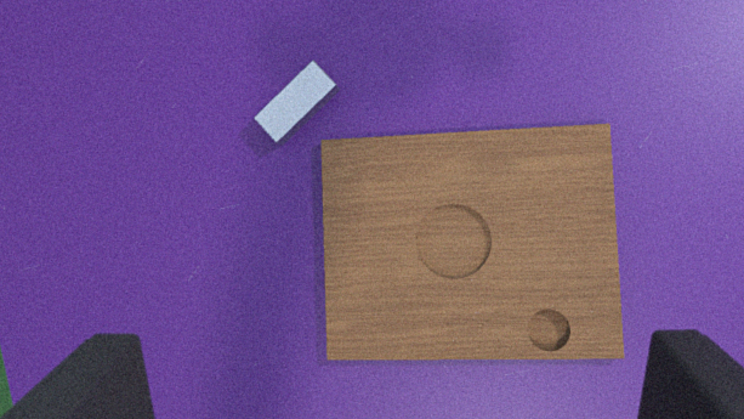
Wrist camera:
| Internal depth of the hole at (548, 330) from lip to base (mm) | 8 millimeters |
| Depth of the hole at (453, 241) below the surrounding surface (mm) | 4 millimeters |
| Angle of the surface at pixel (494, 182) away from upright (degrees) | 90 deg |
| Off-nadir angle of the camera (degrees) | 9 deg |
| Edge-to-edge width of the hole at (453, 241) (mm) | 53 millimeters |
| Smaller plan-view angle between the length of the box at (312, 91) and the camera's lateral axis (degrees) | 43 deg |
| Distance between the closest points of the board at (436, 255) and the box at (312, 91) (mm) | 20 millimeters |
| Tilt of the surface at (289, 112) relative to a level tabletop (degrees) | 0 deg |
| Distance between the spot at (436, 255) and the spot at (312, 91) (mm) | 149 millimeters |
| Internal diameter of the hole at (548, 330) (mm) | 29 millimeters |
